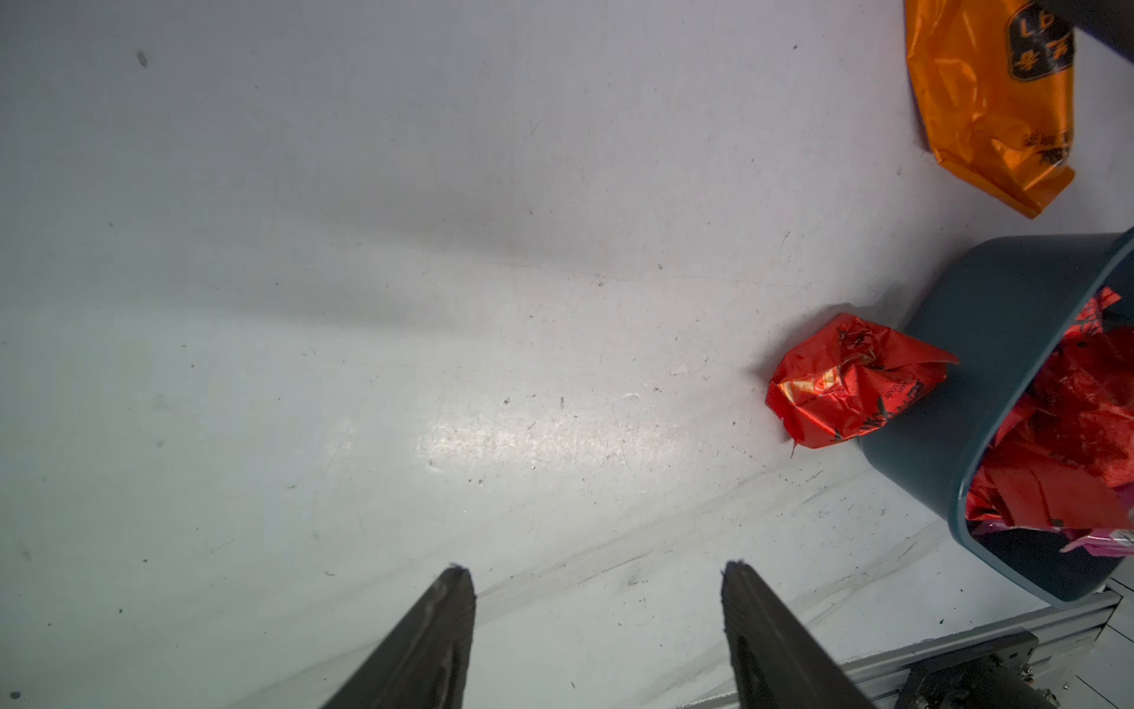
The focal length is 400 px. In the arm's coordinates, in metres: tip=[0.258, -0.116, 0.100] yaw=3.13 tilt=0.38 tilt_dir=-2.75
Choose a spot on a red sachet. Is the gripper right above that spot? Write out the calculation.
Red sachet: pixel (852, 377)
Where the gripper would land: (508, 416)
Gap right in the image ≈ 0.160 m
Gap up in the image ≈ 0.006 m
Image right, in the arm's axes = (cos(yaw), sin(yaw)) = (cos(3.13), sin(3.13)) = (-1.000, 0.012)
Image up, in the arm's axes = (-sin(yaw), cos(yaw)) = (-0.012, -1.000)
Move = gap right × image right + gap up × image up = 0.160 × (-1.000, 0.012) + 0.006 × (-0.012, -1.000) = (-0.160, -0.004) m
Goal = tip + move = (0.258, -0.116) + (-0.160, -0.004) = (0.098, -0.120) m
Length of the move = √((-0.160)² + (-0.004)²) = 0.160 m
Lined up (within 0.02 m)? 0.160 ≥ 0.02, so no
